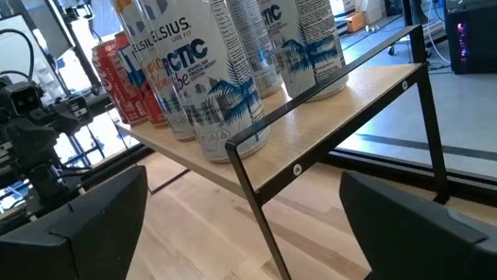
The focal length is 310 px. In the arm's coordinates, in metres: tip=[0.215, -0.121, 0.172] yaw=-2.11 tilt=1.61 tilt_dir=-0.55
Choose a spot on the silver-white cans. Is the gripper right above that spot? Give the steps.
Silver-white cans: pixel (208, 63)
Going straight down, the gripper lands: below the picture
Error right in the picture ≈ -0.009 m
Error up in the picture ≈ 0.126 m
Picture right, in the arm's axes = (cos(yaw), sin(yaw)) = (cos(-2.11), sin(-2.11)) = (-0.513, -0.858)
Picture up, in the arm's axes = (-sin(yaw), cos(yaw)) = (0.858, -0.513)
Move = error right × picture right + error up × picture up = -0.009 × (-0.513, -0.858) + 0.126 × (0.858, -0.513) = (0.113, -0.057) m
Goal = tip + move = (0.215, -0.121) + (0.113, -0.057) = (0.328, -0.178) m
Length of the move = √(0.113² + (-0.057)²) = 0.127 m
Lined up (within 0.02 m)? 0.127 ≥ 0.02, so no
